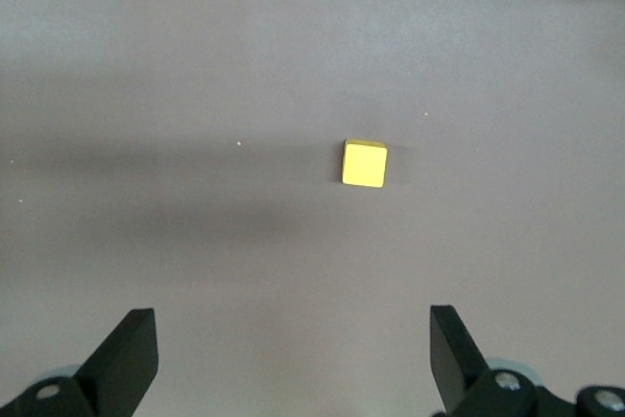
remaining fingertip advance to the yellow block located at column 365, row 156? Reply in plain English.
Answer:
The yellow block located at column 365, row 156 lies ahead of the gripper tips, along the gripper axis, by 404mm.
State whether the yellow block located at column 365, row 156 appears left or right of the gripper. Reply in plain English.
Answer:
With respect to the fingers, the yellow block located at column 365, row 156 is located on the right.
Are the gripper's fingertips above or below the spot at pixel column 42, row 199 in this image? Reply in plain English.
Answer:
In the image, the gripper's fingertips are below the spot at pixel column 42, row 199.
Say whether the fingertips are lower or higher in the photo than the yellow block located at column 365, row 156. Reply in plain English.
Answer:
In the photo, the fingertips appear lower than the yellow block located at column 365, row 156.
